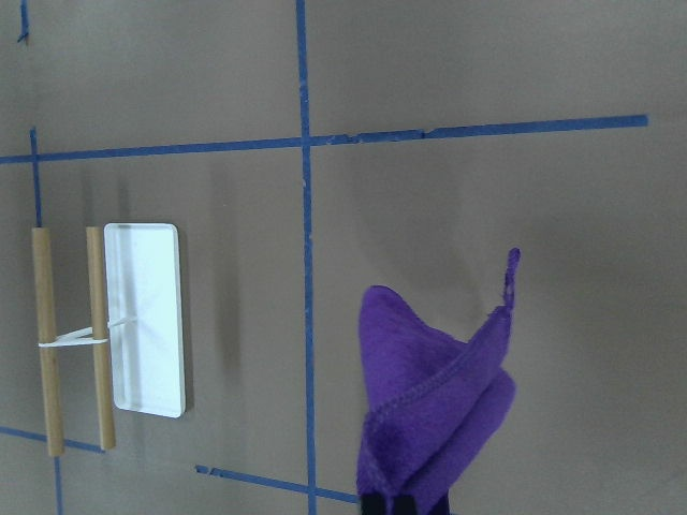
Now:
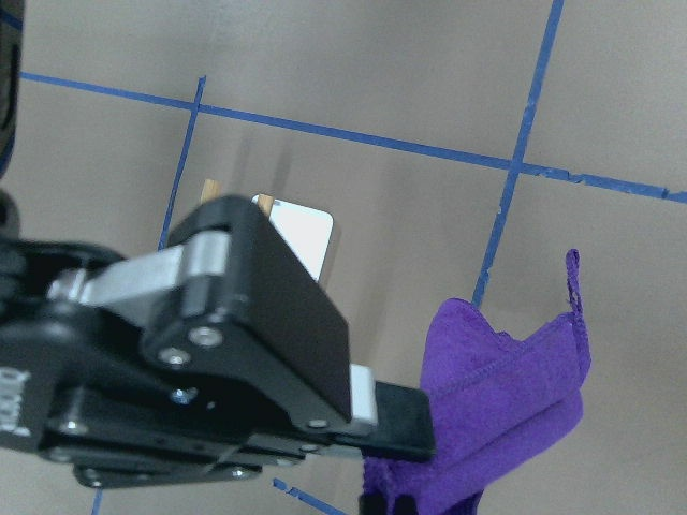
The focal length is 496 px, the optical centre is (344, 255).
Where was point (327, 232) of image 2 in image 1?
[175, 241]
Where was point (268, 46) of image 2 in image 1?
[79, 86]
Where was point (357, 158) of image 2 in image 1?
[181, 168]
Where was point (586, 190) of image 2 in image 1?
[365, 147]
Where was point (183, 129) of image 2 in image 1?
[30, 181]
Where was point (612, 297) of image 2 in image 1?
[408, 233]
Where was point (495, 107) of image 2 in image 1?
[277, 94]
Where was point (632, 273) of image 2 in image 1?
[417, 208]
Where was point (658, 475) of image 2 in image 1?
hidden
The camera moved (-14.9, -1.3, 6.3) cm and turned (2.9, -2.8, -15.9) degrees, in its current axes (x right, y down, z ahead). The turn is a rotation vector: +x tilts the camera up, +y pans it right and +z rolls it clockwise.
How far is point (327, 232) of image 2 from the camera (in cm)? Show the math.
In image 1: (175, 241)
Lens distortion: small
Corrected for the turn = (175, 241) rotated by (-2.9, 2.8, 15.9) degrees = (208, 224)
Shift in x = 208 - 327 = -119 px
Pixels from centre = 208 - 344 = -136 px
Depth = (focal length * move right - pixels from centre * move ahead) / shift = (496 * (-14.9) - (-136) * 6.3) / (-119) = (-7390.4 - (-856.8)) / (-119) = -6533.6 / (-119) = 54.9 cm
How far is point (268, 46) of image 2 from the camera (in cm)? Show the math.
In image 1: (79, 86)
Lens distortion: small
Corrected for the turn = (79, 86) rotated by (-2.9, 2.8, 15.9) degrees = (164, 57)
Shift in x = 164 - 268 = -104 px
Pixels from centre = 164 - 344 = -180 px
Depth = (focal length * move right - pixels from centre * move ahead) / shift = (496 * (-14.9) - (-180) * 6.3) / (-104) = (-7390.4 - (-1134)) / (-104) = -6256.4 / (-104) = 60.2 cm
